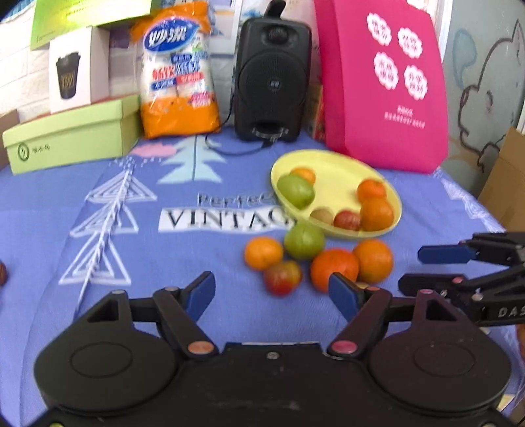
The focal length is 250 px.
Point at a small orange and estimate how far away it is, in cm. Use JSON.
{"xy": [263, 252], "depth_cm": 21.0}
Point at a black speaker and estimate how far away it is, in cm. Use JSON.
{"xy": [274, 54], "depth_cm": 34.0}
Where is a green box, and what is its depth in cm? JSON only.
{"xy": [106, 129], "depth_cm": 30.1}
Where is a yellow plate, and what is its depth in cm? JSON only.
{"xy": [340, 174], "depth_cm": 37.9}
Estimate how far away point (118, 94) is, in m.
0.397
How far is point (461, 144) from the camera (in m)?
0.722
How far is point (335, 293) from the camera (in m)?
0.130
